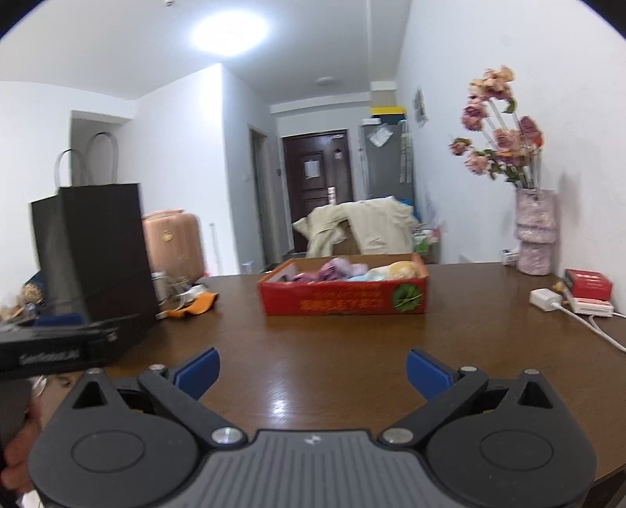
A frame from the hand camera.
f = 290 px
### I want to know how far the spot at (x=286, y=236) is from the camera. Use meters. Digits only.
4.87

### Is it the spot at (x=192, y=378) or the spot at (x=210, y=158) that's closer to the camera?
spot at (x=192, y=378)

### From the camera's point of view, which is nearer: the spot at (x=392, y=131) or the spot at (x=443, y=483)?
spot at (x=443, y=483)

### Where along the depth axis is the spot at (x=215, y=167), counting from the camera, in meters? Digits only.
2.78

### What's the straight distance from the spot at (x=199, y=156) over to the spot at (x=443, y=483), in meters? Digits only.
3.32

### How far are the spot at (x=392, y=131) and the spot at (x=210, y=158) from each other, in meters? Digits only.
1.98

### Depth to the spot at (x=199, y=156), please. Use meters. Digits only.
2.77

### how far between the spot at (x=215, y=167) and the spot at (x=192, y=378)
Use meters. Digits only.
3.12

